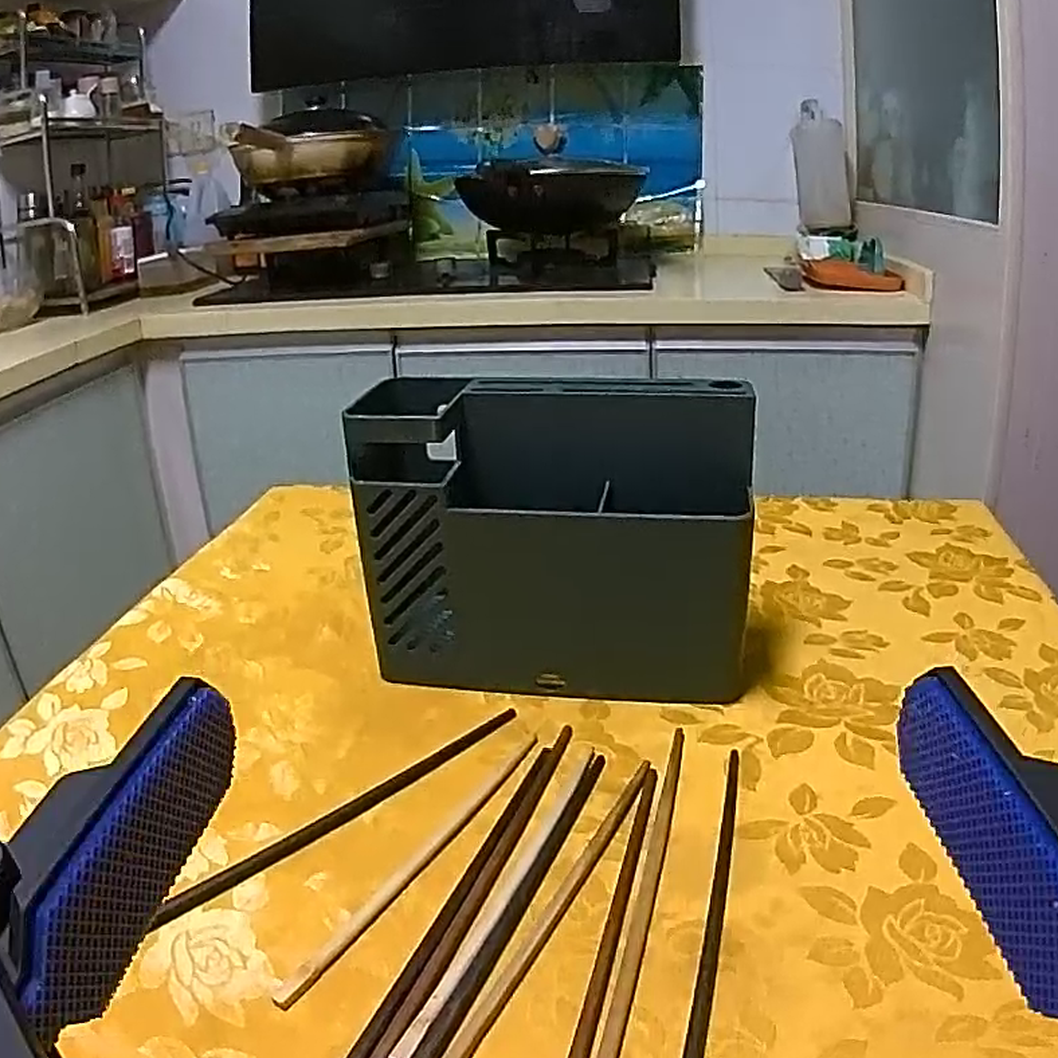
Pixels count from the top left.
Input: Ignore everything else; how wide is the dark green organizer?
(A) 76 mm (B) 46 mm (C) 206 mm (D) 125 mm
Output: C
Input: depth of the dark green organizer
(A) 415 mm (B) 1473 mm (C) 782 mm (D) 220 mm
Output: A
